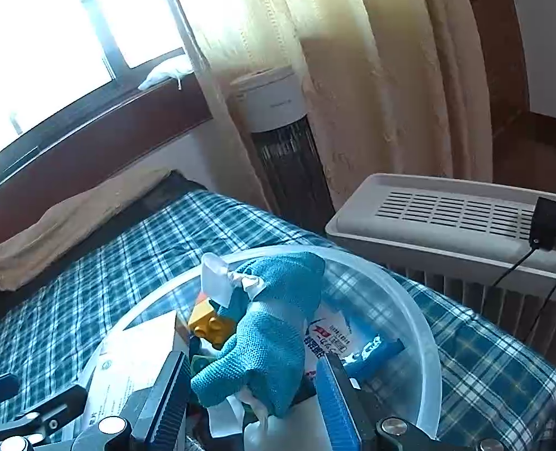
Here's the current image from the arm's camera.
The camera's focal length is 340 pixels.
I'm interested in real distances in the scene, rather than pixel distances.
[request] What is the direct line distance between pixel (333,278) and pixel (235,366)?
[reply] 5.2in
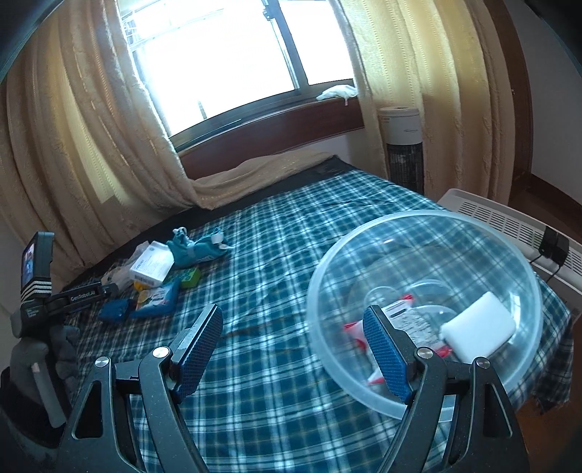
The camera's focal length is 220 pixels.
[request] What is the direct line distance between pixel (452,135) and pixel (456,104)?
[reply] 5.0in
